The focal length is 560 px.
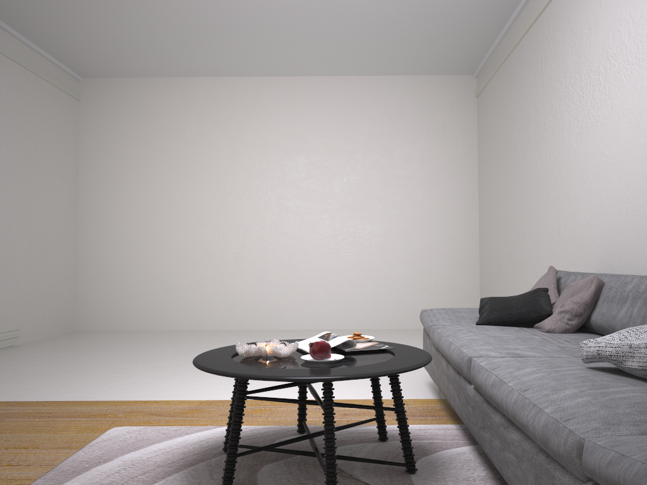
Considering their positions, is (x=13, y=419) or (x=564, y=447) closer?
(x=564, y=447)

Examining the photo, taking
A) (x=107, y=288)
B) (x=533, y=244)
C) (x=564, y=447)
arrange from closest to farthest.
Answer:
(x=564, y=447) → (x=533, y=244) → (x=107, y=288)

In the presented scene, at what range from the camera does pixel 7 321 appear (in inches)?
221

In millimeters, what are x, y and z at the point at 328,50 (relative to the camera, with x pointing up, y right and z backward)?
(2163, -192, -6272)

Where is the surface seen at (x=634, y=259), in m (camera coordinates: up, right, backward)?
(-0.09, 1.66, -3.22)

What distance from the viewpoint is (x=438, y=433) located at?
2.61 m

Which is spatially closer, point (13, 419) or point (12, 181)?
point (13, 419)

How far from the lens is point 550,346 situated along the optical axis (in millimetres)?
2434

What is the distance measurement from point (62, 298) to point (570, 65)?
19.7ft

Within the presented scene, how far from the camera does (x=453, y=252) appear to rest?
704 centimetres

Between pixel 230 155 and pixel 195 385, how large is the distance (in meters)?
3.93

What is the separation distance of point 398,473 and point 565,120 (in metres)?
3.14

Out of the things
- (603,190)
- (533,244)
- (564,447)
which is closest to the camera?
(564,447)

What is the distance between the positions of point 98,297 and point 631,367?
6690 mm

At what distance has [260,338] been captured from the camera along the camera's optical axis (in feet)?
20.4

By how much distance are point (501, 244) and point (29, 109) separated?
5.28 meters

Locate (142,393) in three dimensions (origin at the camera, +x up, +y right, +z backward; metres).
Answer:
(-0.96, -1.30, -3.57)

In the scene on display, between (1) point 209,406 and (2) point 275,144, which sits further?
(2) point 275,144

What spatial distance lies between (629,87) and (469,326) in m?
1.69

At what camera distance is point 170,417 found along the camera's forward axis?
2.95 meters

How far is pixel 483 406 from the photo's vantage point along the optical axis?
2.05m

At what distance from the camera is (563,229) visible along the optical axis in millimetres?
4268

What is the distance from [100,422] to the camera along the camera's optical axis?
9.39ft
